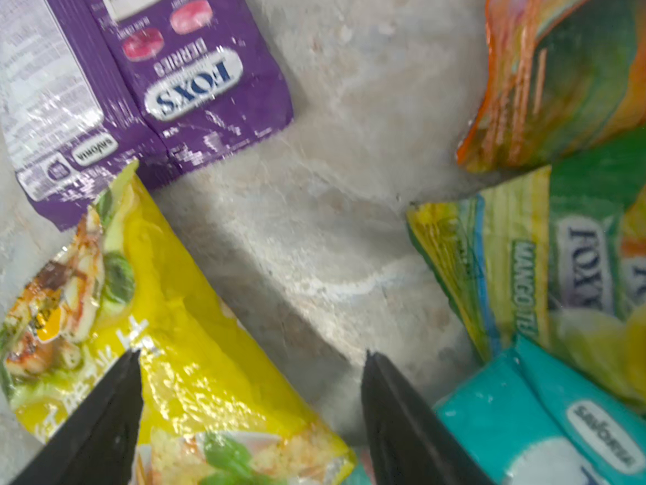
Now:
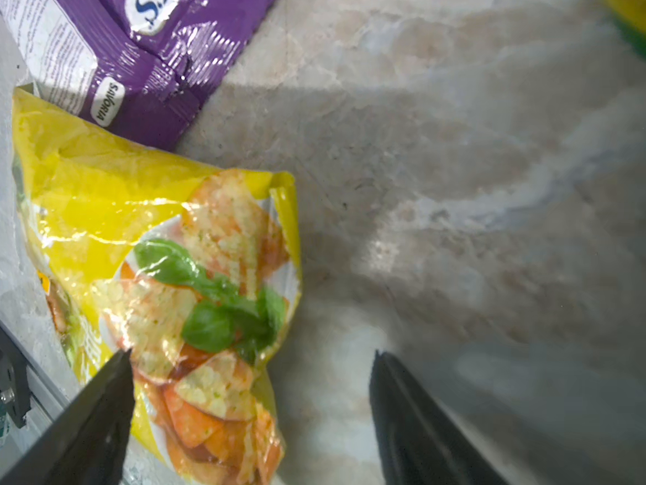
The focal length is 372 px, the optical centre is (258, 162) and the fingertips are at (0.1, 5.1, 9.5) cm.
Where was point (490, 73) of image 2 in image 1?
[362, 228]
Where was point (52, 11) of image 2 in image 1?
[67, 62]
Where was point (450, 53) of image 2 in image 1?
[347, 211]
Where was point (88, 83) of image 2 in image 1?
[84, 130]
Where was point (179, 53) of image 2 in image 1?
[176, 139]
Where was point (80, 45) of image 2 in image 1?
[90, 101]
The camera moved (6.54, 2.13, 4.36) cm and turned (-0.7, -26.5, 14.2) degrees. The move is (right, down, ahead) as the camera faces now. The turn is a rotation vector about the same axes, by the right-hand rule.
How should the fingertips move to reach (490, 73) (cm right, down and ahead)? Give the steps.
Same point in image 1: (362, 228)
Lens distortion: small
Corrected for the turn = (362, 228) rotated by (0.7, 26.5, -14.2) degrees = (611, 181)
Disparity in x = 611 − 490 = 121 px
Pixels from centre = 611 − 258 = 353 px
Depth = (focal length × move right − pixels from centre × move ahead) / disparity = (372 × 6.54 − 353 × 4.36) / 121 = (2432.88 − 1539.08) / 121 = 893.8 / 121 = 7.4 cm
Right of the camera ≈ 4.6 cm
Down from the camera ≈ -1.6 cm
From the fingertips = (right, down, depth) − fingertips = (4.6, -1.6, 7.4) − (0.1, 5.1, 9.5) = (4.5, -6.7, -2.1) cm
Would closing now pinch that exact spot? no
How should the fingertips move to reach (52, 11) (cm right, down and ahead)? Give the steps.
Same point in image 1: (67, 62)
Lens distortion: small
Corrected for the turn = (67, 62) rotated by (0.7, 26.5, -14.2) degrees = (236, 94)
Disparity in x = 236 − 52 = 184 px
Pixels from centre = 236 − 258 = -22 px
Depth = (focal length × move right − pixels from centre × move ahead) / disparity = (372 × 6.54 − (-22) × 4.36) / 184 = (2432.88 − (-95.92)) / 184 = 2528.8 / 184 = 13.7 cm
Right of the camera ≈ -7.5 cm
Down from the camera ≈ -5.2 cm
From the fingertips = (right, down, depth) − fingertips = (-7.5, -5.2, 13.7) − (0.1, 5.1, 9.5) = (-7.6, -10.3, 4.2) cm
Would closing now pinch that exact spot? no
